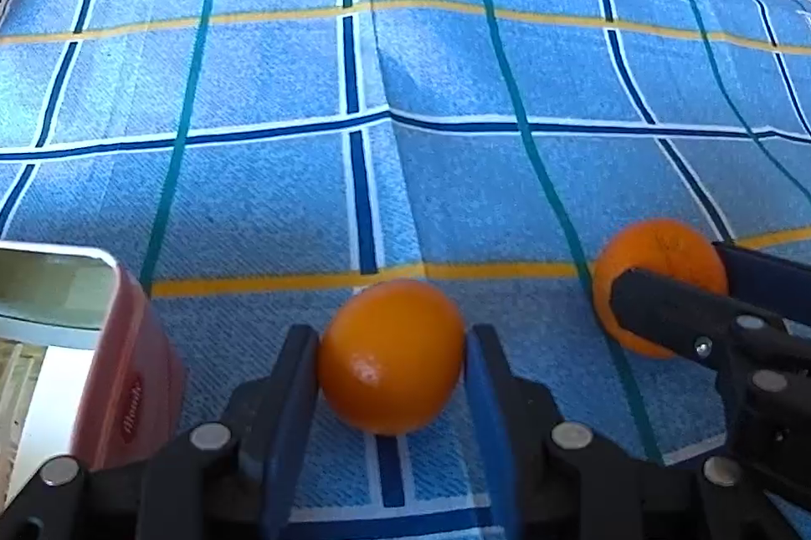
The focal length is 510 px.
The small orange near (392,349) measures 3.2 centimeters across.
